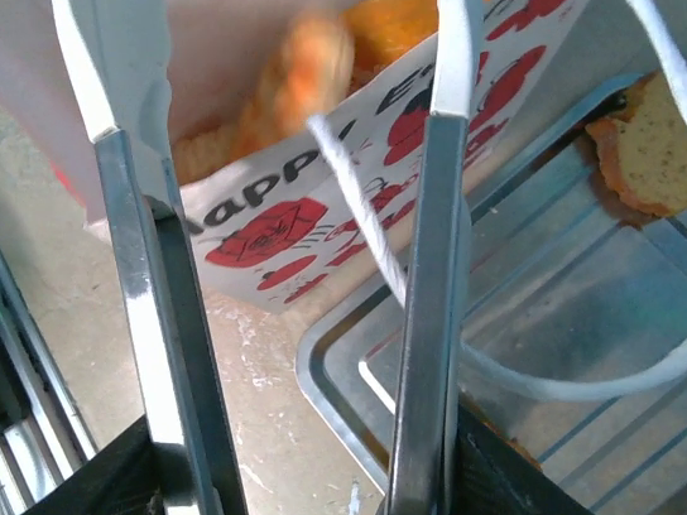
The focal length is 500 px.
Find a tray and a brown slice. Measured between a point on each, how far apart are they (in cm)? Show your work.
Tray: pixel (552, 323), depth ≈ 35.5 cm
Brown slice: pixel (652, 148), depth ≈ 33.6 cm
Offset across the image ≈ 13.7 cm
Depth offset = 35.5 - 33.6 = 1.9 cm
Total distance = √(offset across the image² + depth offset²) = √(13.7² + 1.9²) = 13.8 cm
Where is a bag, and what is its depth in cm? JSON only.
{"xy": [311, 212], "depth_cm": 20.0}
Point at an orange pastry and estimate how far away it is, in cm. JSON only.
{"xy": [298, 66], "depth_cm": 22.8}
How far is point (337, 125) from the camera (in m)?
0.14
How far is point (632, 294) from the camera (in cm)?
35.0
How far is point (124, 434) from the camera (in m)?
0.08
